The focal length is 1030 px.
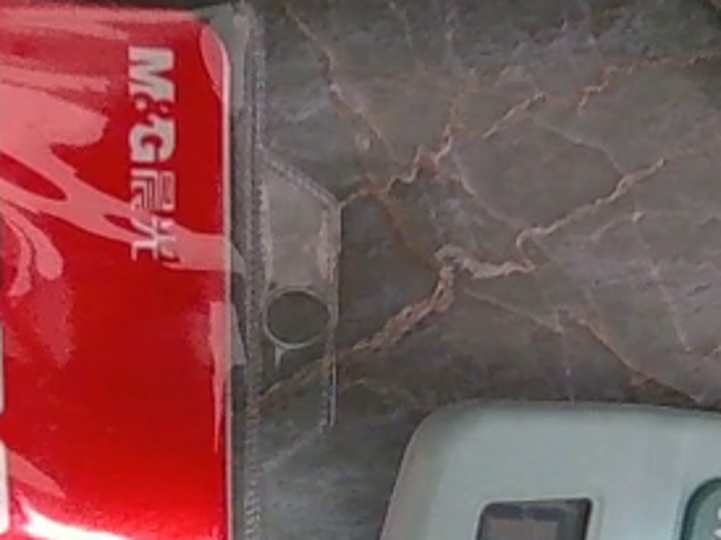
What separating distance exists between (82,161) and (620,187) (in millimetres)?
75

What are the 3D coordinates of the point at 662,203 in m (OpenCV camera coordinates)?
(0.046, -0.010, 0.153)

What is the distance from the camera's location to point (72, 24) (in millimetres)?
144

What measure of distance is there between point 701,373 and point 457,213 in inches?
1.79

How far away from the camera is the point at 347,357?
6.02 inches

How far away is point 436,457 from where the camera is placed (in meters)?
0.127

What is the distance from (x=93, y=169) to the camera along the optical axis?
0.144 metres

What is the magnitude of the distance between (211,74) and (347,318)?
3.8 cm

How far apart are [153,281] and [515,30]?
0.205 ft

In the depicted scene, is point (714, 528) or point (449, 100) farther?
point (449, 100)

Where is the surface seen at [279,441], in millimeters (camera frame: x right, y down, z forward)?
(-12, 25, 153)

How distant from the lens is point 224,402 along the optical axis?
147 mm

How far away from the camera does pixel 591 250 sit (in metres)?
0.153

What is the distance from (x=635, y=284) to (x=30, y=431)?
0.088 m

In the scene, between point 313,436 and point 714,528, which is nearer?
point 714,528

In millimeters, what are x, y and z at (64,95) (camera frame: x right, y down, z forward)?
(-38, -22, 144)

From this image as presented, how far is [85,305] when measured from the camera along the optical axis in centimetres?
14.4

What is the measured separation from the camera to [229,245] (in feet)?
0.486

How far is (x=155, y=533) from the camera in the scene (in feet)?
0.478

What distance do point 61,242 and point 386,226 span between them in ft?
0.143
